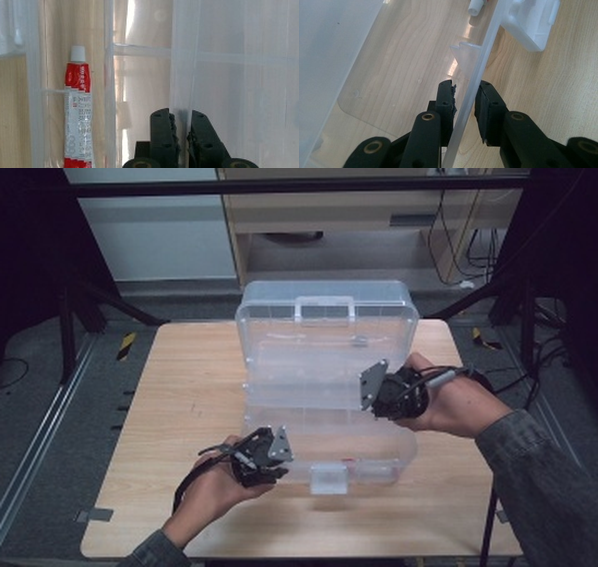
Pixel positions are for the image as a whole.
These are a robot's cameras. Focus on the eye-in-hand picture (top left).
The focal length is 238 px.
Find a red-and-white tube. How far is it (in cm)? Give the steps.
Pixel: (75, 110)
Opposite edges: (65, 109), (92, 109)
Span in the image = 92 - 65 = 27 px
Actual span ≈ 2.4 cm
Depth = focal length · actual span / span in the image = 238 · 2.4 / 27 = 21.2 cm
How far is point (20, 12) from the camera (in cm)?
13.3
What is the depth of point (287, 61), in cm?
21.9
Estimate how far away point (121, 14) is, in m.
0.233
